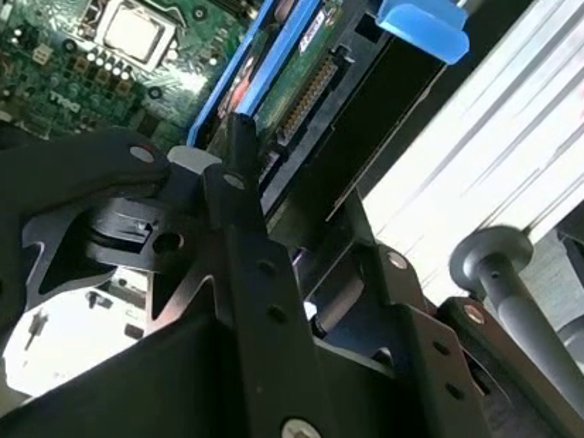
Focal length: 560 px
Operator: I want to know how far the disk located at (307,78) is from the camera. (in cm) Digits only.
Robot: 13.3
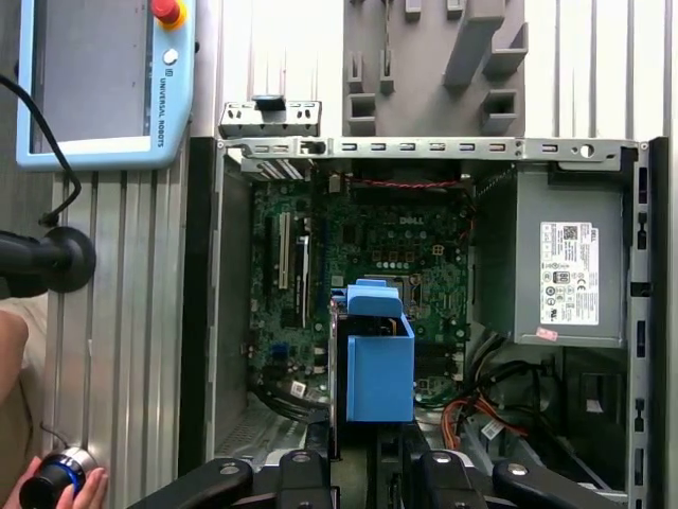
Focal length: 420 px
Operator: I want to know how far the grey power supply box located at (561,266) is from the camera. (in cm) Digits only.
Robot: 31.6
